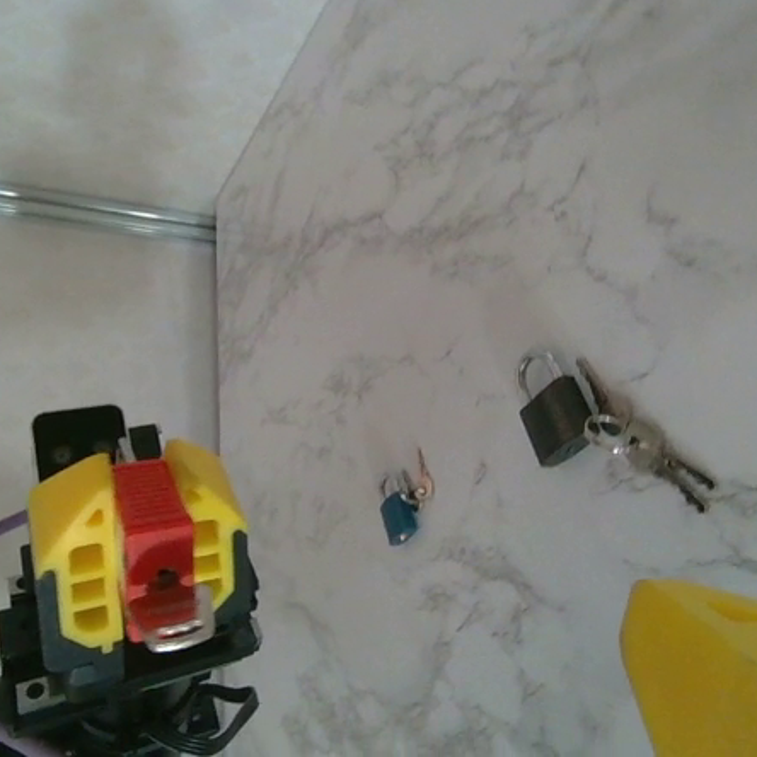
What forward distance along the approach axis separates the fingertips from the blue-headed key? In cm, please. A rough figure will do.
Answer: 25 cm
How far are the tips of the gripper jaws from the red padlock? In cm, please. A rough figure will do.
Answer: 11 cm
Give me the side offset to the blue-headed key, measured from the fingertips. In cm, please. A rough figure will do.
Answer: right: 6 cm
